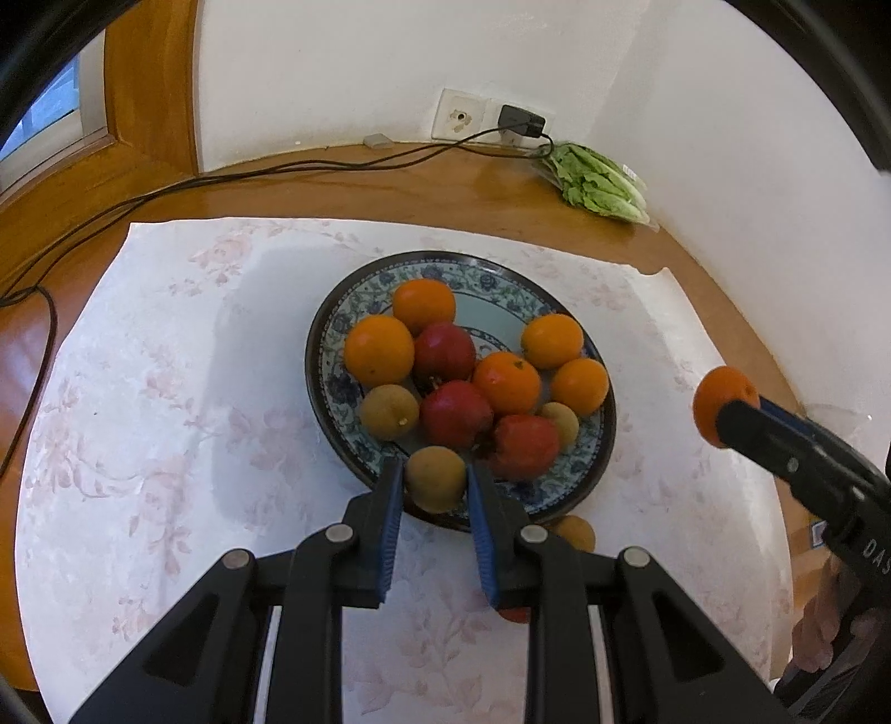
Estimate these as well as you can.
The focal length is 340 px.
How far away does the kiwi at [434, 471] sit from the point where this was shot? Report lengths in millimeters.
about 114 millimeters
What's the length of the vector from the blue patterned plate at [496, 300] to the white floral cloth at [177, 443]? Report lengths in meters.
about 0.210 meters
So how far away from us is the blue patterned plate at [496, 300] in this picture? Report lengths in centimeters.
about 22.5 centimeters
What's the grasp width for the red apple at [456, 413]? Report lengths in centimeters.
about 3.1 centimeters
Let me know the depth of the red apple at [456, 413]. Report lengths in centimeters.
about 14.4 centimeters
